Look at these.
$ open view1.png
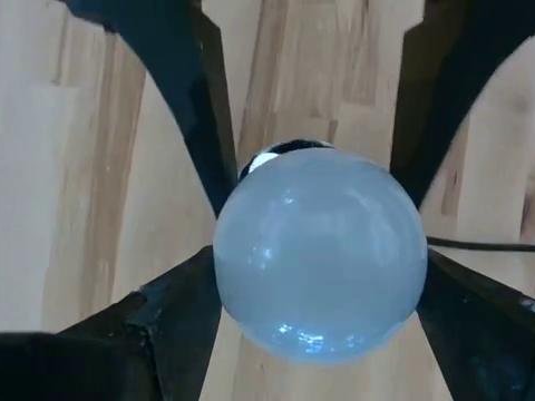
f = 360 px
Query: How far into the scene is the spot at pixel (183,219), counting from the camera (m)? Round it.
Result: I'd estimate 0.23 metres.
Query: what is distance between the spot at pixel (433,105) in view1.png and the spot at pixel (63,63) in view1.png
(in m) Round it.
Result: It comes to 0.23 metres.
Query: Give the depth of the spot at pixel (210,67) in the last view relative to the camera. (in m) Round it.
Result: It's about 0.10 metres away.
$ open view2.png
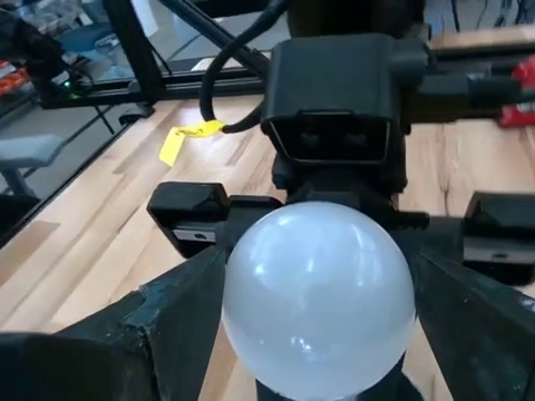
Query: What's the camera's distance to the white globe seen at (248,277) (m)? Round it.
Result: Depth: 0.10 metres.
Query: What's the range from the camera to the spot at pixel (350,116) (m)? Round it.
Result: The depth is 0.12 metres.
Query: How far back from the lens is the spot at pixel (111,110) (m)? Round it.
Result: 0.60 metres.
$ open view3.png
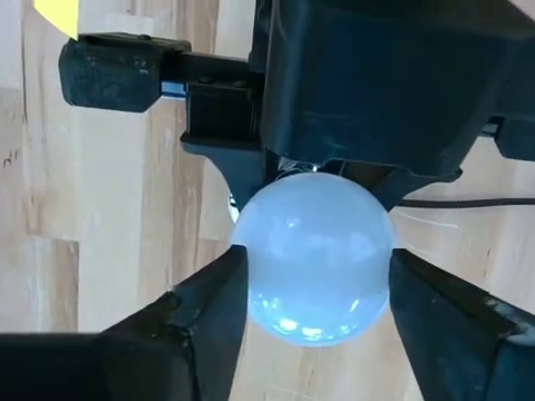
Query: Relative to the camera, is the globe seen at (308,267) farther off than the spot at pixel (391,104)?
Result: yes
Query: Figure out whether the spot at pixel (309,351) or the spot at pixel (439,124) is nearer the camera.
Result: Going with the spot at pixel (439,124).
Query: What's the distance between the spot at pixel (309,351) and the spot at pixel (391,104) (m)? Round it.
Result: approx 0.22 metres
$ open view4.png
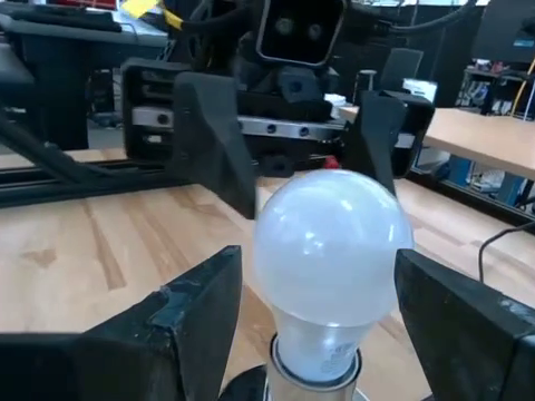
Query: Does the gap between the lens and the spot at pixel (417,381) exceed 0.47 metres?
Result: no
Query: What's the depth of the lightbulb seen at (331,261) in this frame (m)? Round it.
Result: Maybe 0.11 metres.
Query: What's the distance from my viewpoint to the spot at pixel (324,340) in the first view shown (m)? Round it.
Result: 0.09 metres, roughly.
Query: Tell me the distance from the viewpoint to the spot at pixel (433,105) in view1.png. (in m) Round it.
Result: Somewhere near 0.09 metres.
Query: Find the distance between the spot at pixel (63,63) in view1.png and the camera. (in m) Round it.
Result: Around 0.24 metres.
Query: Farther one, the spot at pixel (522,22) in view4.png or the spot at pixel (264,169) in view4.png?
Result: The spot at pixel (522,22) in view4.png, it's more distant.
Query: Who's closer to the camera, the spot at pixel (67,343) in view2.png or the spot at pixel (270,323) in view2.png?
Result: The spot at pixel (67,343) in view2.png, by the look of it.
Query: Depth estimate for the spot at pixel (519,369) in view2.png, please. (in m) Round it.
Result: Close to 0.06 metres.
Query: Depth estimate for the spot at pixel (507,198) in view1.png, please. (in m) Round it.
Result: It's 0.22 metres away.
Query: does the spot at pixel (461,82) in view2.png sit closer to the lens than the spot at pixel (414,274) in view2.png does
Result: no
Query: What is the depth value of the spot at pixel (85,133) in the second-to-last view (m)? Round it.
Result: 0.25 metres from the camera.
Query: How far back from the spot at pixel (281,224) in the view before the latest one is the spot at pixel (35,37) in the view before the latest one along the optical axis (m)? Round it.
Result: The spot at pixel (35,37) in the view before the latest one is farther by 0.13 metres.
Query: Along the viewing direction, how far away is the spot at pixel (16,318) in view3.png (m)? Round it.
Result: 0.27 metres from the camera.
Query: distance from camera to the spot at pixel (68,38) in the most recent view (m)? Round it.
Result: About 0.70 metres.
